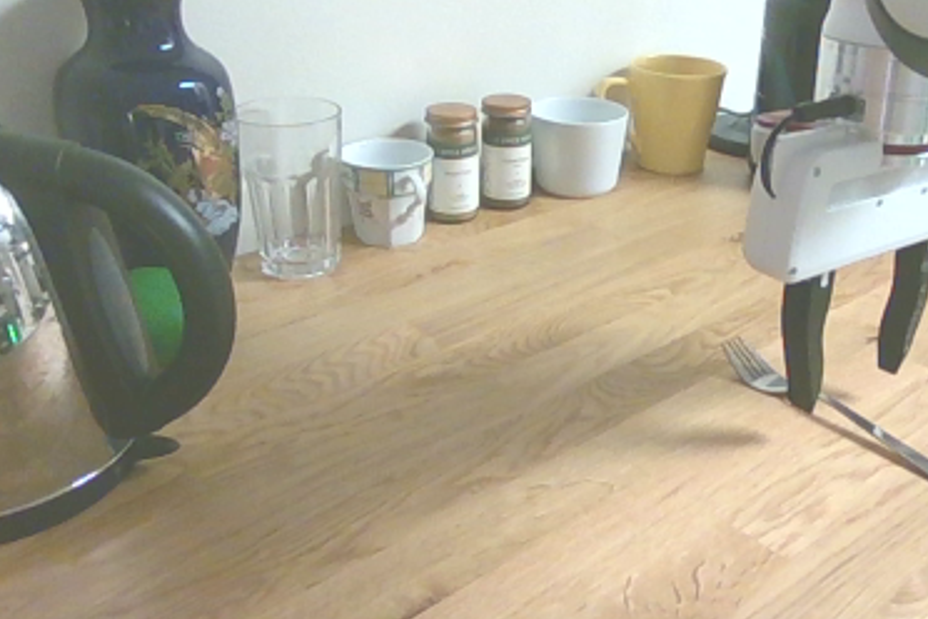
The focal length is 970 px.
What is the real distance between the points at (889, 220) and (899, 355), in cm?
11.9
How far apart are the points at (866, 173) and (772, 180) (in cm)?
6.6
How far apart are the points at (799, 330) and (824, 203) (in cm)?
9.2
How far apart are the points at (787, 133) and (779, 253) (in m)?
0.07
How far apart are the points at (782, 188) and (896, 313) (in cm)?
17.6
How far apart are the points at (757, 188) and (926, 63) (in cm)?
13.2
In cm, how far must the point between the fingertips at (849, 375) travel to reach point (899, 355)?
4.2
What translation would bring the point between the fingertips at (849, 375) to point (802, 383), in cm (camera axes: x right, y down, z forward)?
-3.8, 0.1, -3.1
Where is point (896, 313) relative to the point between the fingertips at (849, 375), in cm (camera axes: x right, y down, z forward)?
3.4, -4.1, 0.9
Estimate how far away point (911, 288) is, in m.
0.63
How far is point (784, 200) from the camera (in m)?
0.52
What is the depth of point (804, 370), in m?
0.60
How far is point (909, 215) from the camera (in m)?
0.59
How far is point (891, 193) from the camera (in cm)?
57.0
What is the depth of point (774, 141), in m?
0.52
